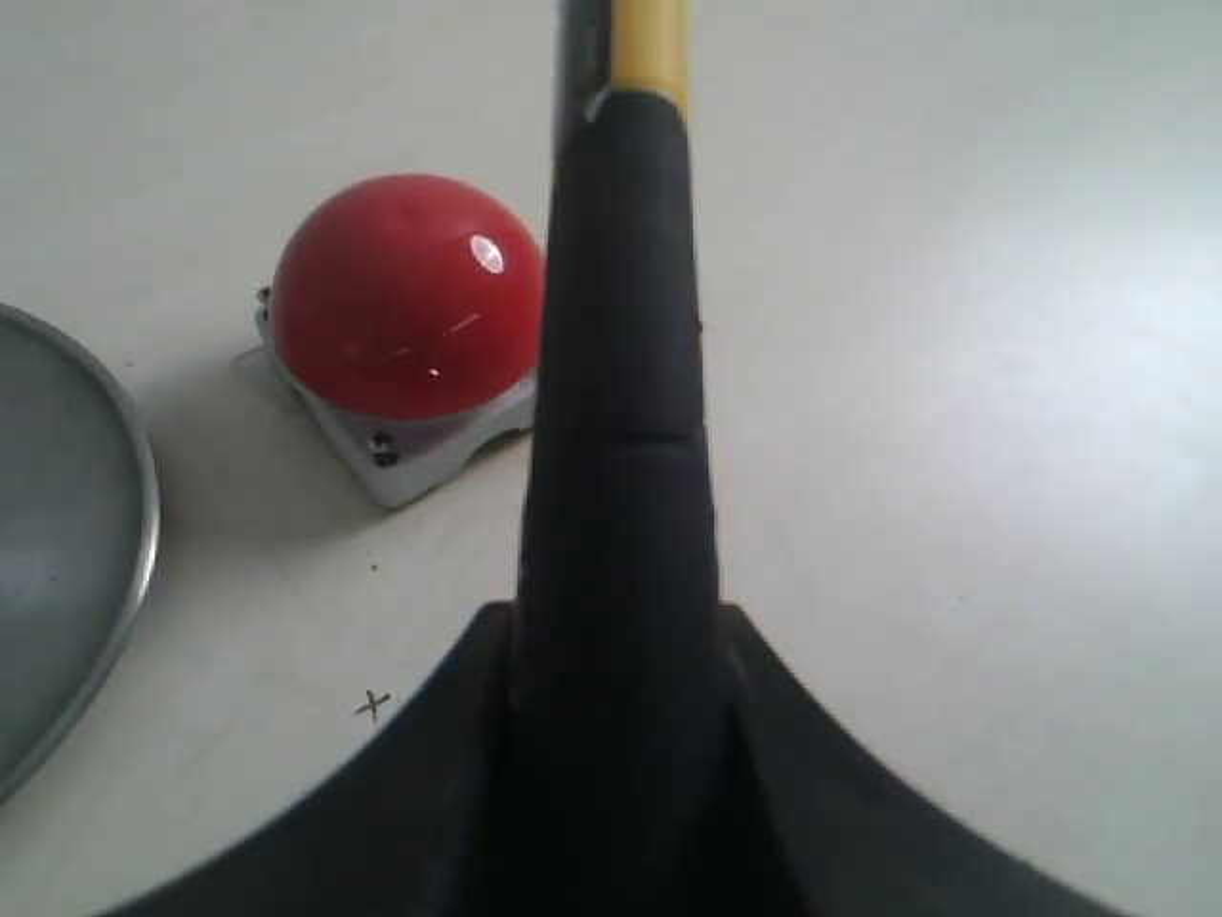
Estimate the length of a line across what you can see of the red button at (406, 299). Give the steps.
Actual size: about 7.7 cm
Edges: (406, 176), (406, 419)
Size in the image = 419 - 176 = 243 px
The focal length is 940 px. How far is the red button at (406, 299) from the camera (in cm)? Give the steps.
Depth = focal length * actual size / size in the image = 940 * 7.7 / 243 = 29.8 cm
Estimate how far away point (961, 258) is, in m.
0.423
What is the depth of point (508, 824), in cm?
6.9
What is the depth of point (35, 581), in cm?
28.2
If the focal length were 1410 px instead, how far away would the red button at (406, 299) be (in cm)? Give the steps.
Depth = focal length * actual size / size in the image = 1410 * 7.7 / 243 = 44.7 cm
